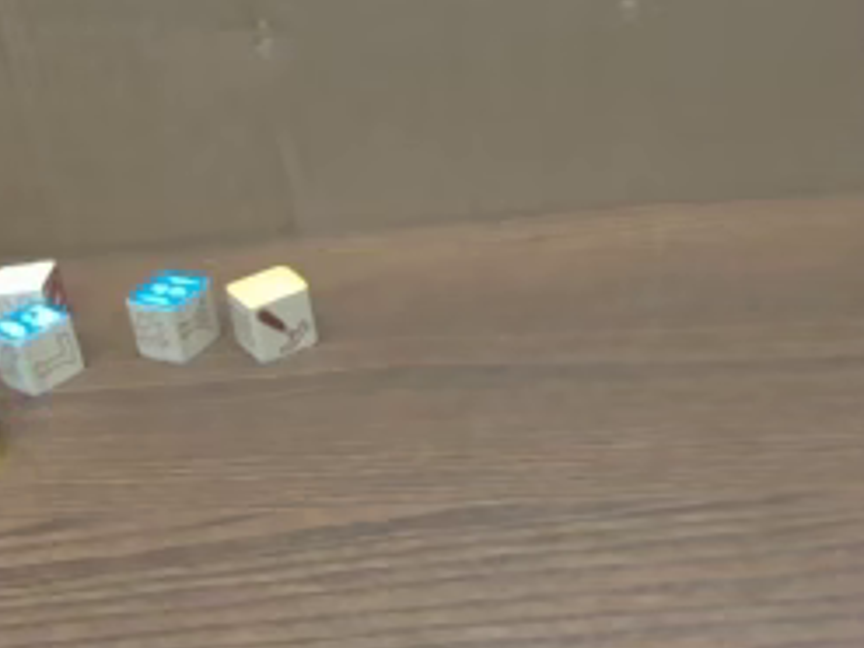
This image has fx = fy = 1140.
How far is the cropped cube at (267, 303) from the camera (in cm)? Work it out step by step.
True size ≈ 4.1 cm
Endpoints: (257, 273), (285, 356)
Apparent size = √((285 - 257)² + (356 - 273)²) = 88 px
Depth = focal length · true size / apparent size = 1140 · 4.1 / 88 = 53.1 cm
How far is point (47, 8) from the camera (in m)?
0.629
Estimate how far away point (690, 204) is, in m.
0.612
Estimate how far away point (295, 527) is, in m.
0.412
